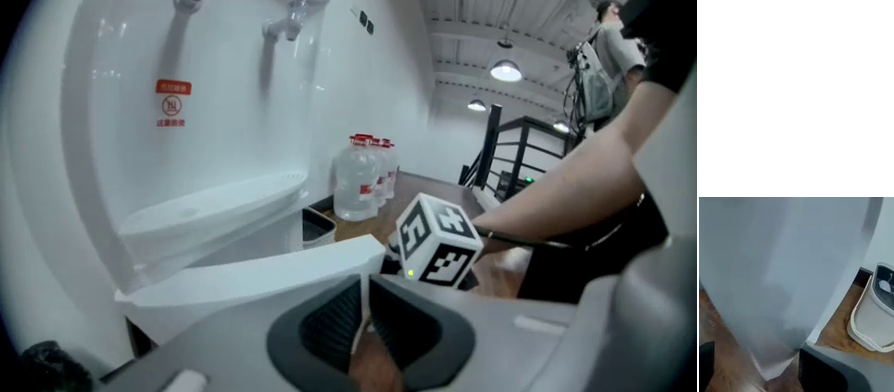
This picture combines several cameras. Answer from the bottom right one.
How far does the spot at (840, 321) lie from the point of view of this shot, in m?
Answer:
Maybe 0.420m.
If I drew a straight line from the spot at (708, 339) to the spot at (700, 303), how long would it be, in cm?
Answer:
19.3cm
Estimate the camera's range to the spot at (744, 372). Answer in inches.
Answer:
The depth is 10.8in.
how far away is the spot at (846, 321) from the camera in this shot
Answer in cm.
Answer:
It's roughly 42.3cm from the lens.
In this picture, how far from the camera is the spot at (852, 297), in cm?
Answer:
49.5cm, roughly.
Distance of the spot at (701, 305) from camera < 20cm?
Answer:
No.
